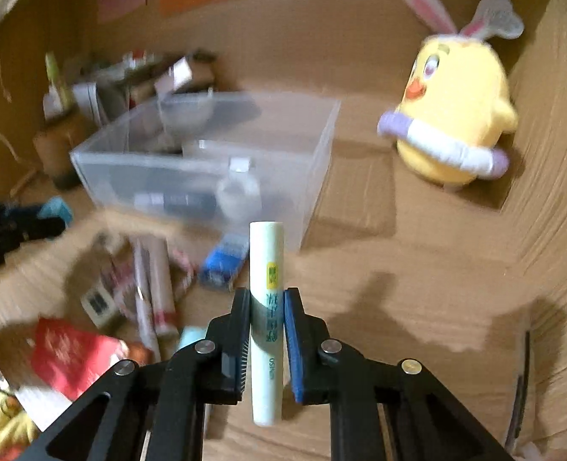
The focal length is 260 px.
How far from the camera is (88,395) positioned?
46 millimetres

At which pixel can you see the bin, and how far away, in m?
[120, 171], 0.203 m

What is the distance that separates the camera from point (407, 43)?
26.5cm

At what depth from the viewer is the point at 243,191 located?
0.178 m

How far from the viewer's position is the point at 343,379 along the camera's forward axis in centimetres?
6.2

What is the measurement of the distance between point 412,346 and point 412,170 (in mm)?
222

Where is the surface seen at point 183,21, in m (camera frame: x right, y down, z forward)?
(-0.159, -0.353, 0.313)

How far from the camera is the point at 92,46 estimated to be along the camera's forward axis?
1.154 ft

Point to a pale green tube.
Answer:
[265,256]

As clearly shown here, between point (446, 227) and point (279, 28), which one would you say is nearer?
point (446, 227)

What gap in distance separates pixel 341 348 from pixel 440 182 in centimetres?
25.4

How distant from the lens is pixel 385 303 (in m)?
0.174

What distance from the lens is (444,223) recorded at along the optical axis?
0.747ft

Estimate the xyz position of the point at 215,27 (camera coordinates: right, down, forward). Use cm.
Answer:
(-10.2, -32.6, 31.7)

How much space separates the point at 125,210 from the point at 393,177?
30.9cm

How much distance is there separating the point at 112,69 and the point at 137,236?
1.023 ft

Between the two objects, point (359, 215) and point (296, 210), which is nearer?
point (296, 210)

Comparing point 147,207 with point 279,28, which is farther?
point 279,28

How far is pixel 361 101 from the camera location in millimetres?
353
